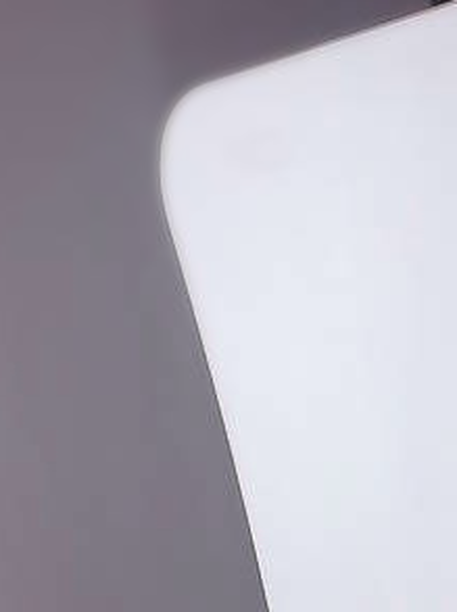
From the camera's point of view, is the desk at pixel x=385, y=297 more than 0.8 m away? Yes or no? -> no
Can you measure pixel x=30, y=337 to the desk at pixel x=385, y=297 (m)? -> About 0.413 m apart.
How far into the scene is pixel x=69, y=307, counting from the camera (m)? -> Around 0.763 m.
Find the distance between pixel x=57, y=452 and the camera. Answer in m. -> 0.756 m or so.
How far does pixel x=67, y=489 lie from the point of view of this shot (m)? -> 0.763 m from the camera.
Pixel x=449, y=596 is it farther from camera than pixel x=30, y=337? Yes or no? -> no
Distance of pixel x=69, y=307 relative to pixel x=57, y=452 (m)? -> About 0.115 m apart.
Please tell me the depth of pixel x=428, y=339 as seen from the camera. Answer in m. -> Depth: 0.377 m.
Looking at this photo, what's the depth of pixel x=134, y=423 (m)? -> 0.806 m.
